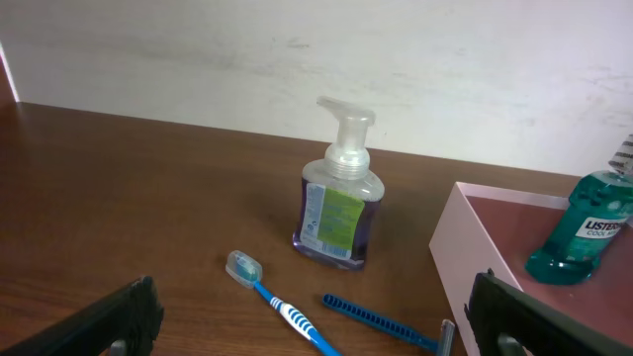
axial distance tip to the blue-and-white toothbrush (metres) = 0.16
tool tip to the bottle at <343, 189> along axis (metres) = 0.19
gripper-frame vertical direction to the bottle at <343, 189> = down
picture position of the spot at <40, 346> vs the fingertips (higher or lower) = lower
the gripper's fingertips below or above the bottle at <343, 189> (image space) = below
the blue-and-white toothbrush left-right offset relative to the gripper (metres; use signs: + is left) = 0.07
